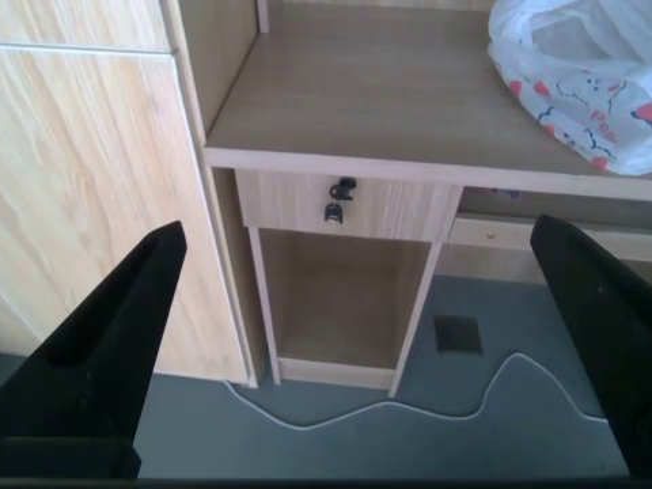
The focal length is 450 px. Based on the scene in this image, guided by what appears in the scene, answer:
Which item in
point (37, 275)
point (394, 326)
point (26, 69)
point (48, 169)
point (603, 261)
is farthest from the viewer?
point (394, 326)

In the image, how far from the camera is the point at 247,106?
61.0 cm

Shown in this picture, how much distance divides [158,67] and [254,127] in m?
0.140

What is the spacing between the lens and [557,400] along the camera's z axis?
108.5 cm

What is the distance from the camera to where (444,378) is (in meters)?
1.105

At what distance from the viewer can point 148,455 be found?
96.1 cm

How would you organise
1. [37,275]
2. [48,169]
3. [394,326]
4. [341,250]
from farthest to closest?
[341,250], [394,326], [37,275], [48,169]

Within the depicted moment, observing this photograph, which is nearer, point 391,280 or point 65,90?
point 65,90

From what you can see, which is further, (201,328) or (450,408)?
(450,408)

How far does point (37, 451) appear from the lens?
65 mm

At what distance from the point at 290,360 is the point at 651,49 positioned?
827 millimetres

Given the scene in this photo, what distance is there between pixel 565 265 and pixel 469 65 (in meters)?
0.669

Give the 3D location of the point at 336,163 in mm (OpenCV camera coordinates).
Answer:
(13, -96, 547)

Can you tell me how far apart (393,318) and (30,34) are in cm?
85.9

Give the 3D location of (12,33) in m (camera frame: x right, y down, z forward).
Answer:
(-0.323, -0.218, 0.461)

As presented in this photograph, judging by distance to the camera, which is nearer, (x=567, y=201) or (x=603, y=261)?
(x=603, y=261)

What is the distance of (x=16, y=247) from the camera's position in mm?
718

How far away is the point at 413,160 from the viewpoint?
0.544 m

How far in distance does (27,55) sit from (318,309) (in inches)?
29.97

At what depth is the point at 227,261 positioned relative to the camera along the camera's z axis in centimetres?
71.0

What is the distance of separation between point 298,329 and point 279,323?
3.90 inches

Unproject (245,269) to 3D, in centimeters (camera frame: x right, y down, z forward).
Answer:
(-14.2, 4.6, 79.3)

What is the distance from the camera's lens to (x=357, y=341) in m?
1.028
